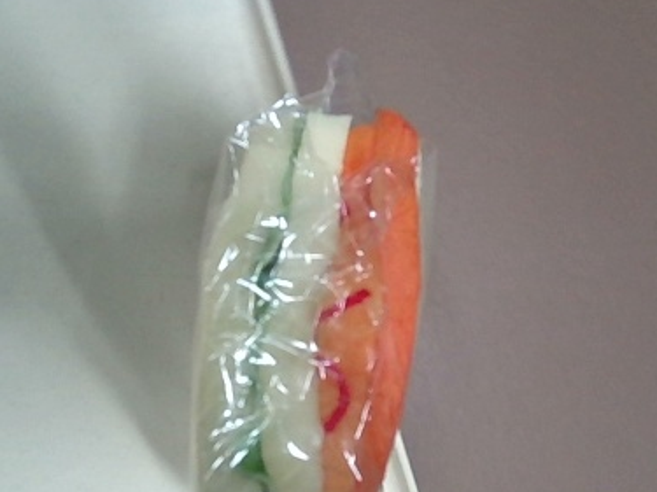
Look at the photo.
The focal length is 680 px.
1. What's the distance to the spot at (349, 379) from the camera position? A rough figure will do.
about 12 cm
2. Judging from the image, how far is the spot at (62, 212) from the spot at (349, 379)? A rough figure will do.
about 16 cm
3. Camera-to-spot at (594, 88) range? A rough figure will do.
about 27 cm
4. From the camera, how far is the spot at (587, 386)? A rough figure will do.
about 28 cm
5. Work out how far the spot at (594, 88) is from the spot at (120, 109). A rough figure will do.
about 18 cm
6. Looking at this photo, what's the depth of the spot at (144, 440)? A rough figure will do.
about 25 cm
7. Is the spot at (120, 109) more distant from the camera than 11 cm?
yes
